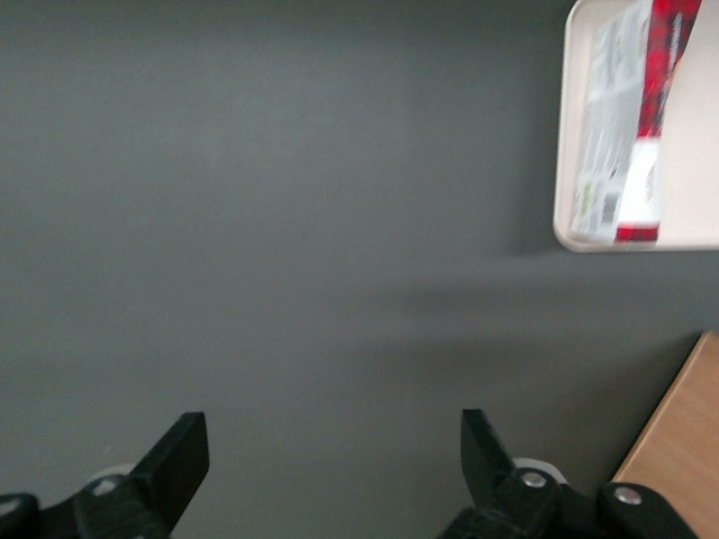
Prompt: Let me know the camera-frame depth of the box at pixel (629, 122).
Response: 402 mm, roughly.

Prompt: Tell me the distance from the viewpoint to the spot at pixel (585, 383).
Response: Roughly 527 mm.

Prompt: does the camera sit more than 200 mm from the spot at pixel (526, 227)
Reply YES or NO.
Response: YES

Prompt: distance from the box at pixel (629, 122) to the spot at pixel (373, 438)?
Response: Just about 441 mm.

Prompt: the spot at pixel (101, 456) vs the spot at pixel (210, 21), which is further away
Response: Farther: the spot at pixel (101, 456)

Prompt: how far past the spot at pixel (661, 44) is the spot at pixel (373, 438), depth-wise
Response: By about 169 mm.

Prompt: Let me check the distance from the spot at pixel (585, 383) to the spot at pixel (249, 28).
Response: Straight line: 556 mm.

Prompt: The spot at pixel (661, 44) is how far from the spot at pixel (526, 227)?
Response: Approximately 200 mm.

